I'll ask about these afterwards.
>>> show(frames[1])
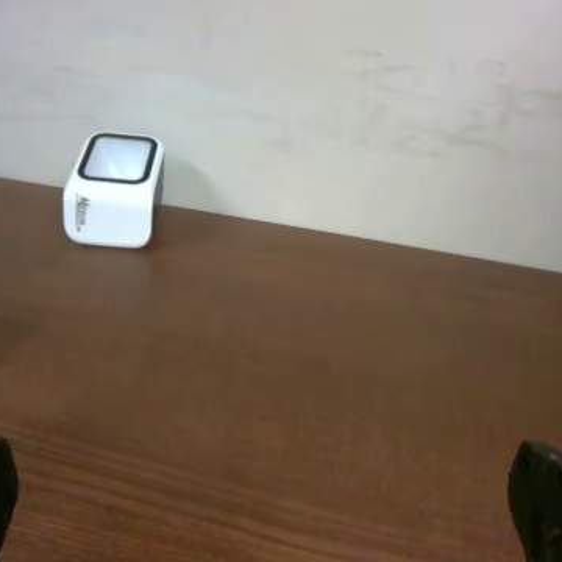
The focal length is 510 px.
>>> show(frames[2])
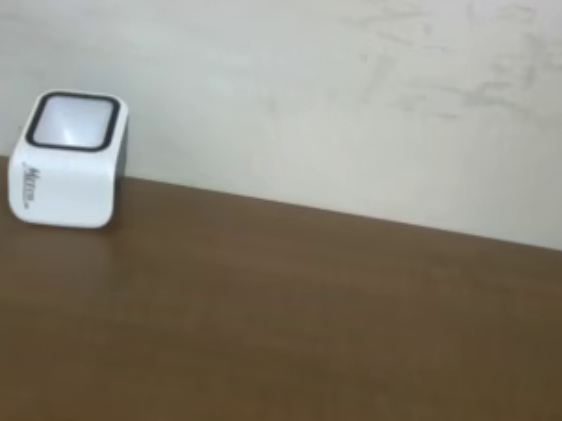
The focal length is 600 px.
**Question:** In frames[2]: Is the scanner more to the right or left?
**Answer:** left

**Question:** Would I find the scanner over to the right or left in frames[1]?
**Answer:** left

